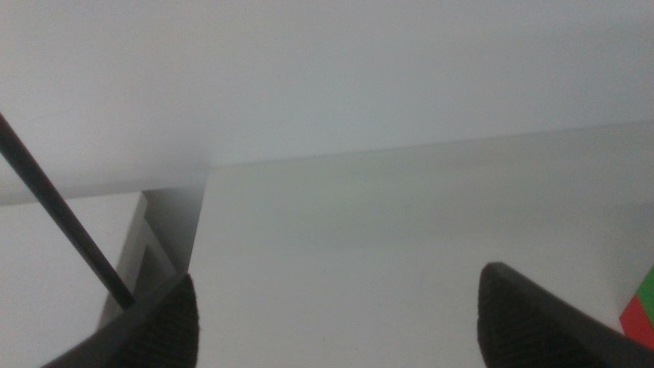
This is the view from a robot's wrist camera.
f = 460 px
Which way to the dark rod @ (16, 154) from the tool tip, left or right?
Left, no doubt.

How far must I push the gripper forward so the fingertips line up with the dark rod @ (16, 154)?
I'd say 10.8in.

